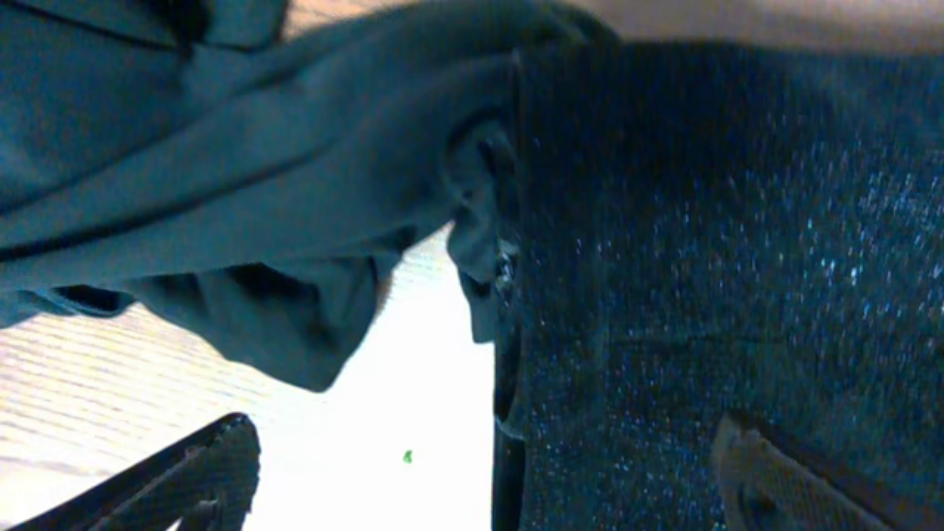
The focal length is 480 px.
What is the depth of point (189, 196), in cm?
18.1
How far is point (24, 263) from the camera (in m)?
0.169
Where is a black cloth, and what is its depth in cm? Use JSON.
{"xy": [233, 162], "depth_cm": 18.4}
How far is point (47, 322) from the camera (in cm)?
25.2
